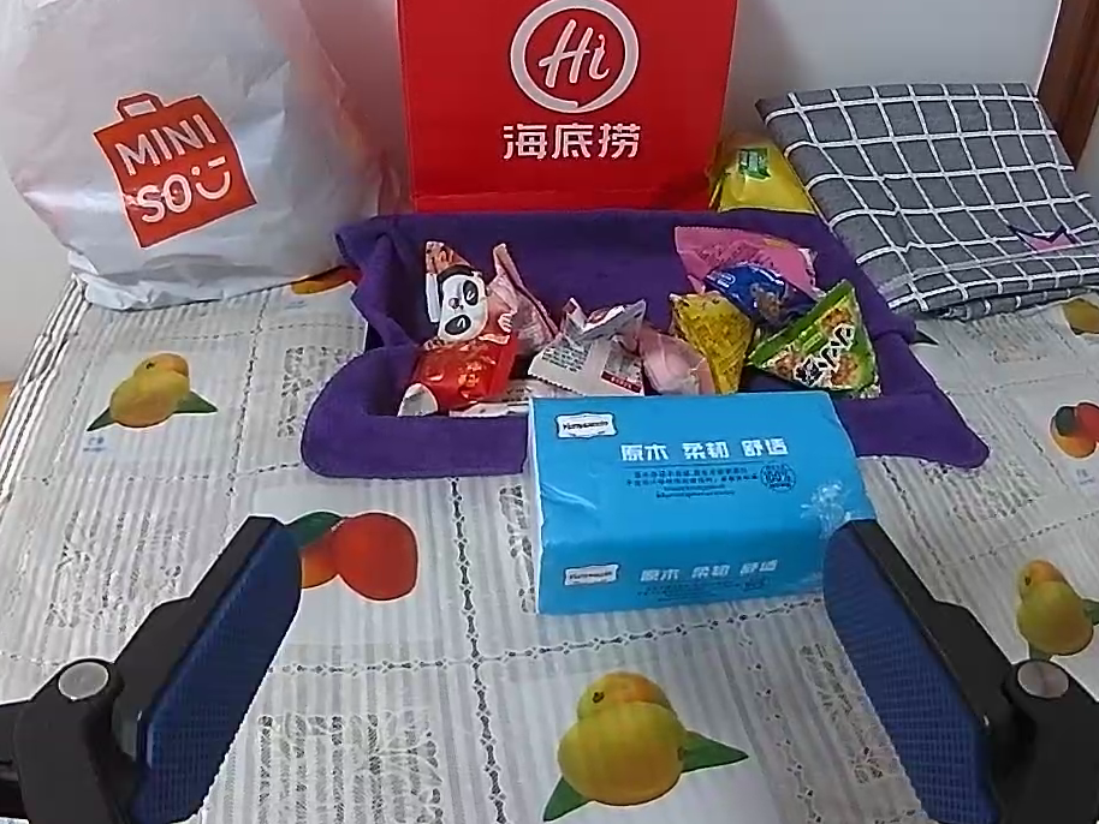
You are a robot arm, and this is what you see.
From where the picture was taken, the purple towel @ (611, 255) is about 54.0 centimetres away.
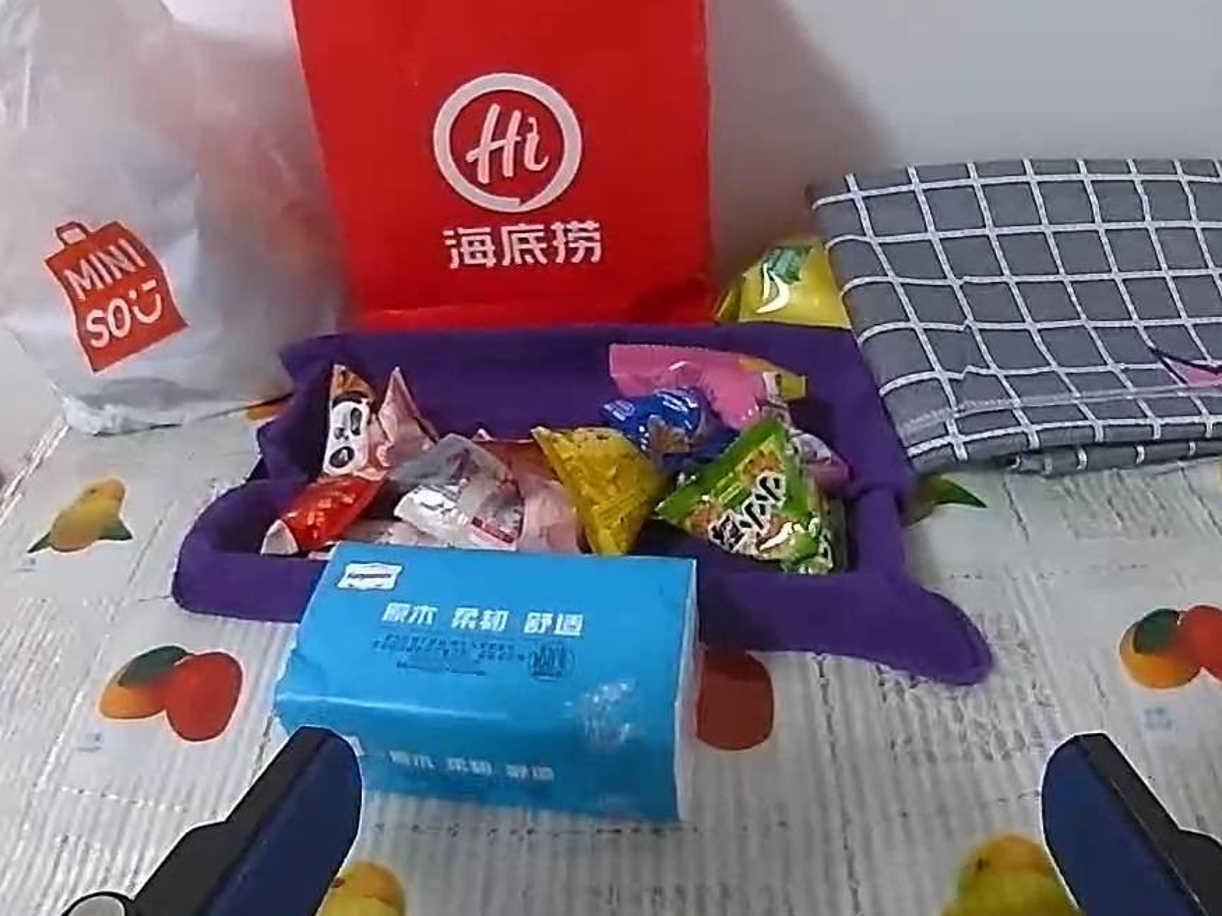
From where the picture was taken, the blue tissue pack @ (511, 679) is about 29.2 centimetres away.
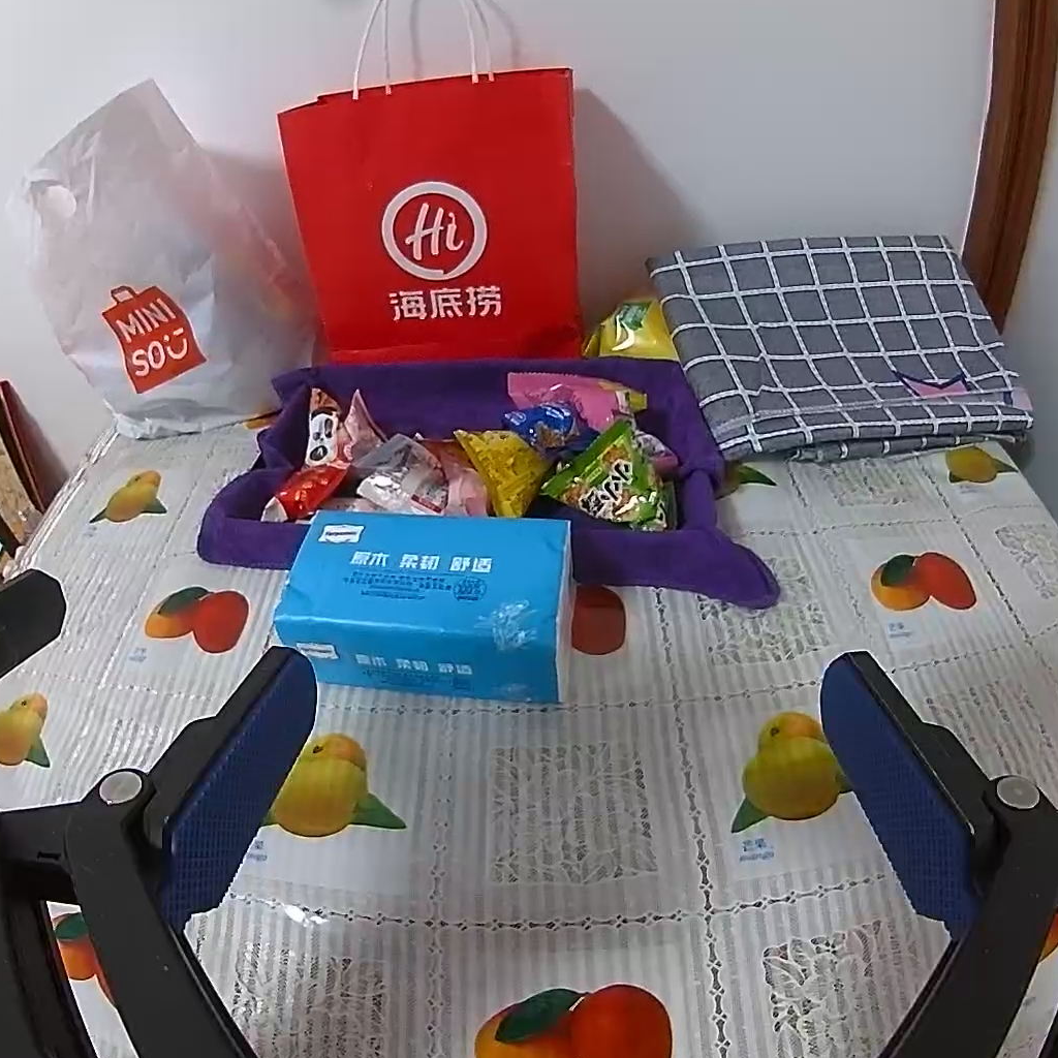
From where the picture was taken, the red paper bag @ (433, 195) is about 44.8 centimetres away.
